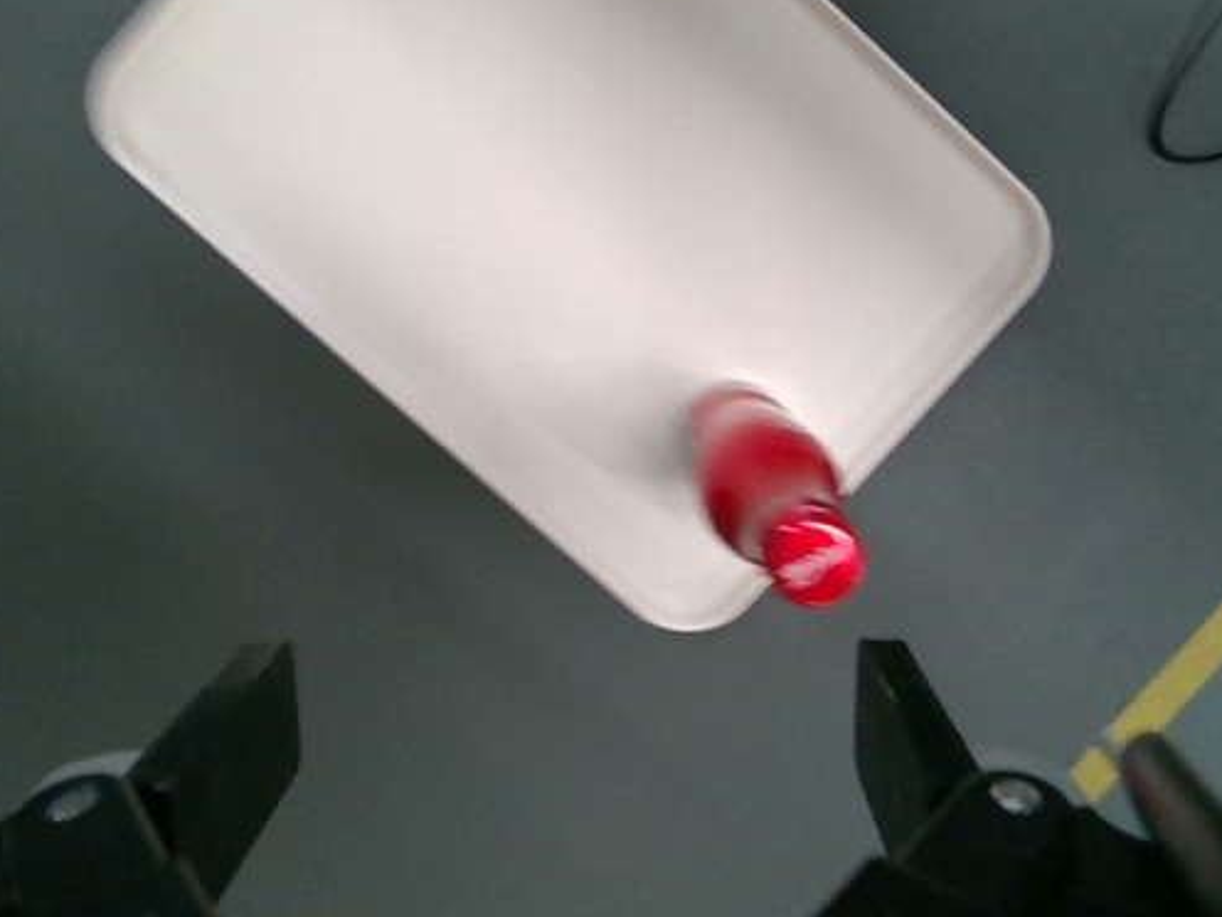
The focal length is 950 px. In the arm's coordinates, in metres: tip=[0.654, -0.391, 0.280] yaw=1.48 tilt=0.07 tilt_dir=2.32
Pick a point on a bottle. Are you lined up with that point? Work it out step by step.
Bottle: at (762, 479)
Where the gripper would land: (577, 399)
Offset right in the picture ≈ 0.065 m
Offset up in the picture ≈ -0.013 m
Picture right, in the arm's axes = (cos(yaw), sin(yaw)) = (cos(1.48), sin(1.48)) = (0.091, 0.996)
Picture up, in the arm's axes = (-sin(yaw), cos(yaw)) = (-0.996, 0.091)
Move = offset right × picture right + offset up × picture up = 0.065 × (0.091, 0.996) + (-0.013) × (-0.996, 0.091) = (0.019, 0.064) m
Target = tip + move = (0.654, -0.391) + (0.019, 0.064) = (0.673, -0.327) m
Length of the move = √(0.019² + 0.064²) = 0.067 m
Lined up (within 0.02 m)? 0.067 ≥ 0.02, so no
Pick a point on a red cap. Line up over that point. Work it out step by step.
Red cap: at (811, 560)
Where the gripper would land: (577, 399)
Offset right in the picture ≈ 0.074 m
Offset up in the picture ≈ -0.031 m
Picture right, in the arm's axes = (cos(yaw), sin(yaw)) = (cos(1.48), sin(1.48)) = (0.091, 0.996)
Picture up, in the arm's axes = (-sin(yaw), cos(yaw)) = (-0.996, 0.091)
Move = offset right × picture right + offset up × picture up = 0.074 × (0.091, 0.996) + (-0.031) × (-0.996, 0.091) = (0.038, 0.071) m
Target = tip + move = (0.654, -0.391) + (0.038, 0.071) = (0.692, -0.320) m
Length of the move = √(0.038² + 0.071²) = 0.081 m
Lined up already (within 0.02 m)? 0.081 ≥ 0.02, so no
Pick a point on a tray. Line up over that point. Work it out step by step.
Tray: at (516, 183)
Where the gripper would land: (577, 399)
Offset right in the picture ≈ -0.025 m
Offset up in the picture ≈ 0.099 m
Picture right, in the arm's axes = (cos(yaw), sin(yaw)) = (cos(1.48), sin(1.48)) = (0.091, 0.996)
Picture up, in the arm's axes = (-sin(yaw), cos(yaw)) = (-0.996, 0.091)
Move = offset right × picture right + offset up × picture up = -0.025 × (0.091, 0.996) + 0.099 × (-0.996, 0.091) = (-0.101, -0.016) m
Target = tip + move = (0.654, -0.391) + (-0.101, -0.016) = (0.553, -0.407) m
Length of the move = √((-0.101)² + (-0.016)²) = 0.102 m
Lined up already (within 0.02 m)? 0.102 ≥ 0.02, so no
